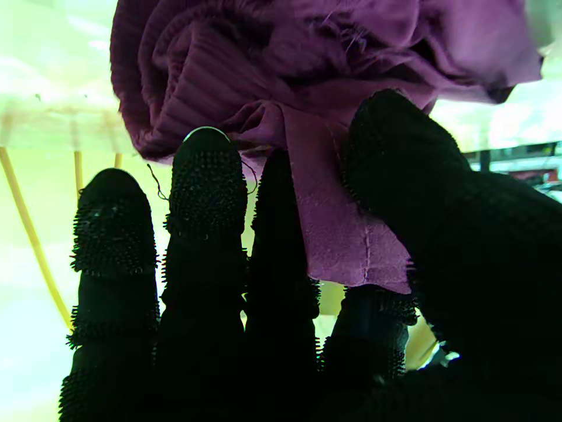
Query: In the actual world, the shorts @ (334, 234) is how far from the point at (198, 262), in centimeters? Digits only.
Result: 4.0
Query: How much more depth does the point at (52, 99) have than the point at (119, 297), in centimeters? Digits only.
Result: 14.7
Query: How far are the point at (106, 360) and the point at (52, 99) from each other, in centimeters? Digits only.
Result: 23.4
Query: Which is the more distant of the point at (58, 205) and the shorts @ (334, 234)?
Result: point at (58, 205)
